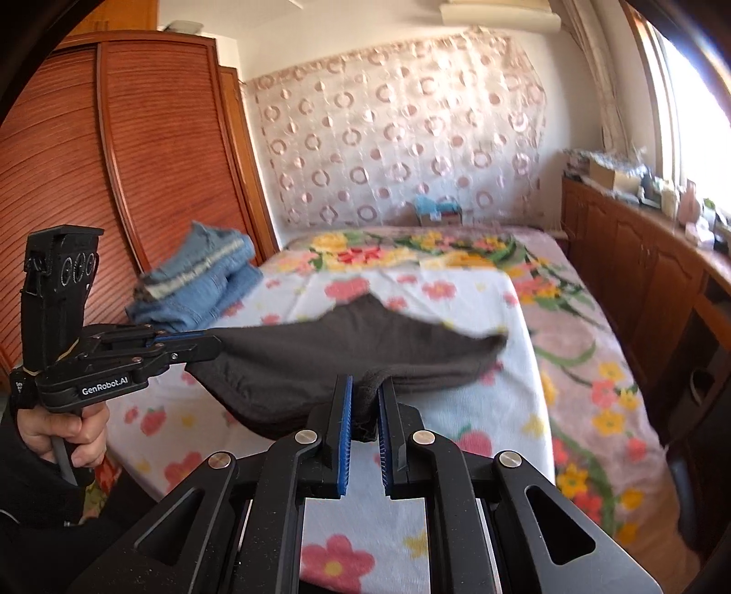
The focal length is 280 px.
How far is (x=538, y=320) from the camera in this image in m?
0.728

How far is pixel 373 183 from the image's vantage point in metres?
2.039

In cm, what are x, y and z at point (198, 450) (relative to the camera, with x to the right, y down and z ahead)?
(-18.9, 15.7, 26.9)

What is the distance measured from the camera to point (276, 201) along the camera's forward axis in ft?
7.682

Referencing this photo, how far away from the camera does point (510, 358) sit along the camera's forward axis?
309 millimetres

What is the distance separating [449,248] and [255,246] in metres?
1.029

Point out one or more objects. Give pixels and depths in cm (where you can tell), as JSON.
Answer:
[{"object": "dark pants", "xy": [346, 347]}, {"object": "bed", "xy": [457, 411], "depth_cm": 26.6}]

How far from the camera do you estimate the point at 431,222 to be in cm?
184.9

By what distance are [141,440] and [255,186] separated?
2378 mm

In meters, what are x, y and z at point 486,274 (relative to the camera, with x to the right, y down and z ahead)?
(0.225, -0.074, 0.482)

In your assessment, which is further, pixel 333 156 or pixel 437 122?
pixel 333 156

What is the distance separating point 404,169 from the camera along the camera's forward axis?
1.917m

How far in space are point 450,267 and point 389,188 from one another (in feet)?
3.991

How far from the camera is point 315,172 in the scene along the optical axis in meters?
2.100

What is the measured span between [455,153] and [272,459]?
2.167 metres

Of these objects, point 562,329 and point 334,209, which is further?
point 334,209

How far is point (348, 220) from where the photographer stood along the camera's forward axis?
226.6 centimetres

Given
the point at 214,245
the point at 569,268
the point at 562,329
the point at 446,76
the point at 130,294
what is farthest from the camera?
the point at 446,76
